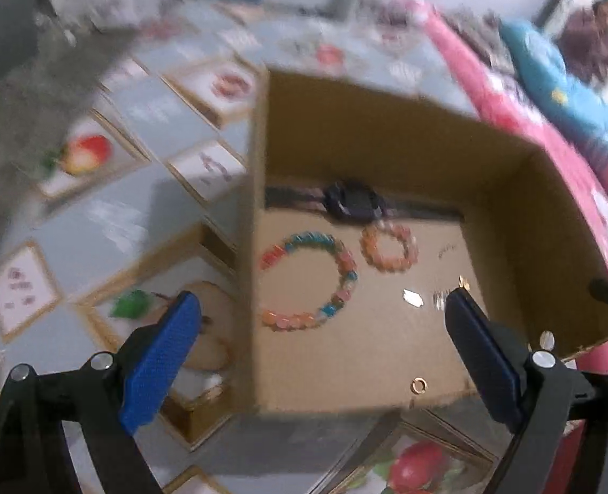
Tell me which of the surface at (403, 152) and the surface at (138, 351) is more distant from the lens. The surface at (403, 152).
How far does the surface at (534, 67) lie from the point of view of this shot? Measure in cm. 60.2 cm.
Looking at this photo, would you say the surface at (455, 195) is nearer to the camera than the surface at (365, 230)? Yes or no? No.
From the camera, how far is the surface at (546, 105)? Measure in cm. 59.0 cm.
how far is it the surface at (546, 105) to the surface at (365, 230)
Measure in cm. 69.8 cm.
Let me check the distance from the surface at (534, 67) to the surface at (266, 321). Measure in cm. 88.8 cm.
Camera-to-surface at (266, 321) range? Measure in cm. 22.8 cm.
